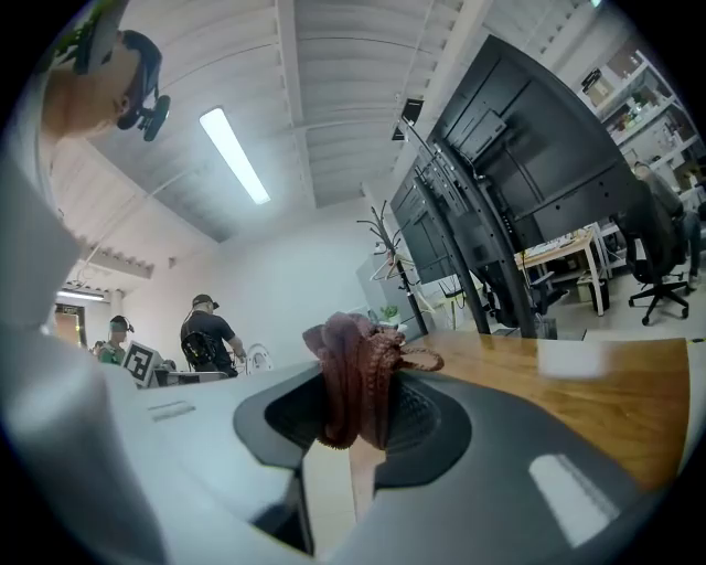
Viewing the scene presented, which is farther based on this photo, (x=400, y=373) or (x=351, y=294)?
(x=351, y=294)

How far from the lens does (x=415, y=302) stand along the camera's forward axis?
1.200 metres

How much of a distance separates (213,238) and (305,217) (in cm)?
155.8

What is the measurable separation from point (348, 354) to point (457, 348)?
26.85 inches

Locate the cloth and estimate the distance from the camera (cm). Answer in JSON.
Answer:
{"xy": [355, 376], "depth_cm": 8.6}

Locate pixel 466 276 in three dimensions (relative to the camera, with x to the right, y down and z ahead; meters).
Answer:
(0.451, -0.022, 0.615)

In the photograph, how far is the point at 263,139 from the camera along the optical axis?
4.240 ft

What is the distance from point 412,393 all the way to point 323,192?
2.879 meters

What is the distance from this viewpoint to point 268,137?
129.8cm

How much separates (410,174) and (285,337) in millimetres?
2273

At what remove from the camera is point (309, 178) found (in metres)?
1.921

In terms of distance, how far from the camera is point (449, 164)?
483 millimetres

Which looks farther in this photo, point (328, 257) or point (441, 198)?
point (328, 257)

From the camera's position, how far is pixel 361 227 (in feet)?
8.344

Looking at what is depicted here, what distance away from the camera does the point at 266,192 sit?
1.588 meters

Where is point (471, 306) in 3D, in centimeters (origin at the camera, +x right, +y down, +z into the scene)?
(48.2, 10.2, 61.5)

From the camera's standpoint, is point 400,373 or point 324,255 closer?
point 400,373

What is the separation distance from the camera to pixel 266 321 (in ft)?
7.001
